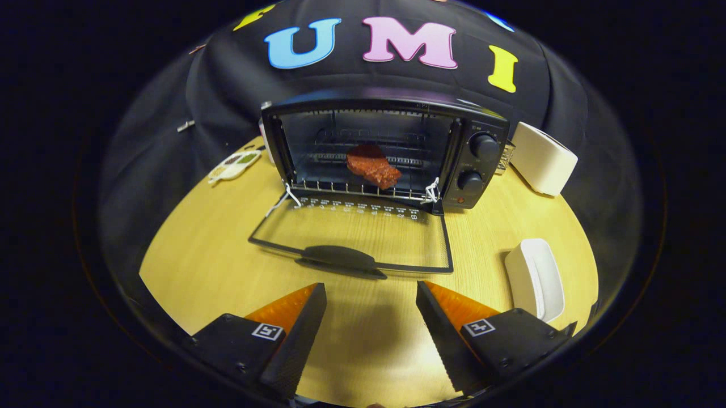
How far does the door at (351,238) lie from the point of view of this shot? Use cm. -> 25.6
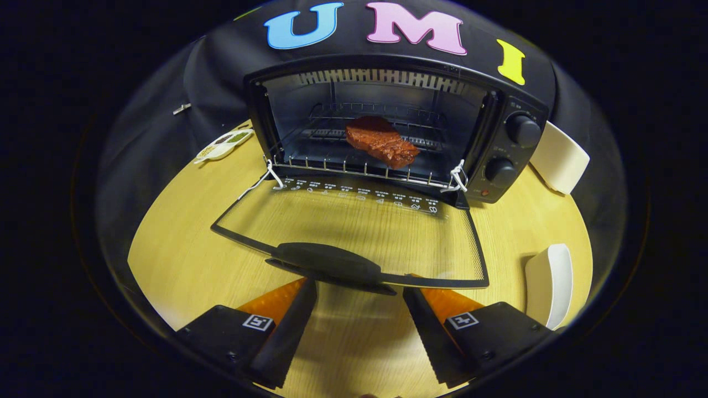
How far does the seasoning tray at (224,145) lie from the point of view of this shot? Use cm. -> 35.0
